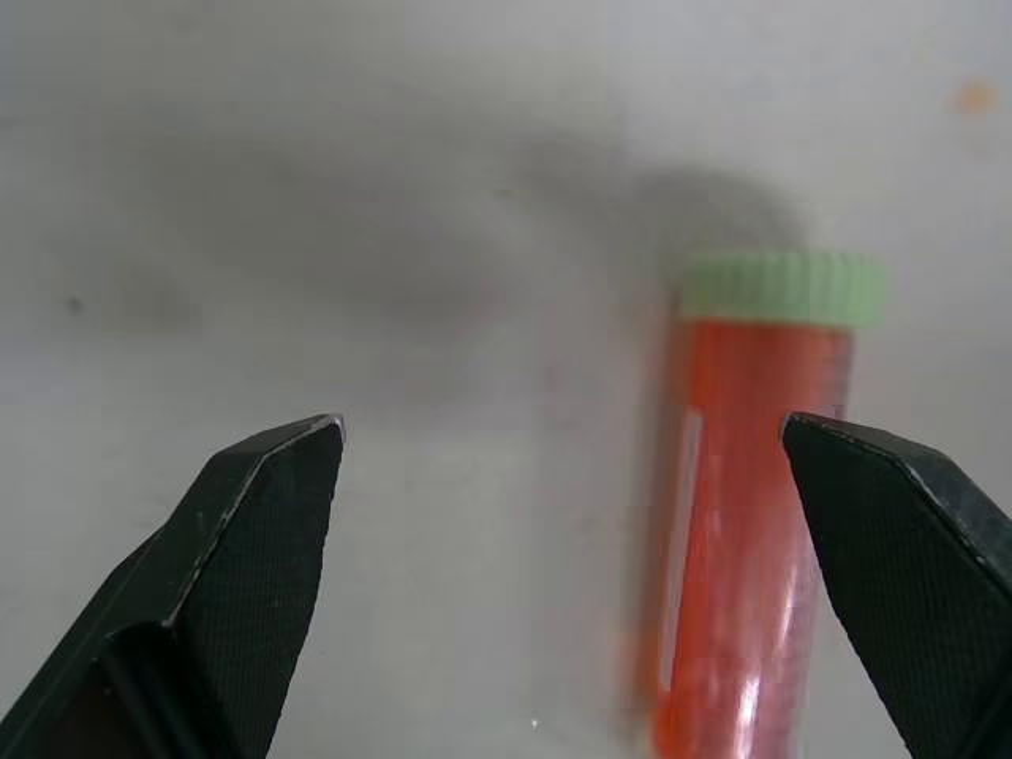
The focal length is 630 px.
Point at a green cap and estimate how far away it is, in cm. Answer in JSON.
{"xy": [753, 285], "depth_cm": 12.2}
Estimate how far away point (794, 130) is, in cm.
13.6
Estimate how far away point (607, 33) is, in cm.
13.1
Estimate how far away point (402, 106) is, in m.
0.128
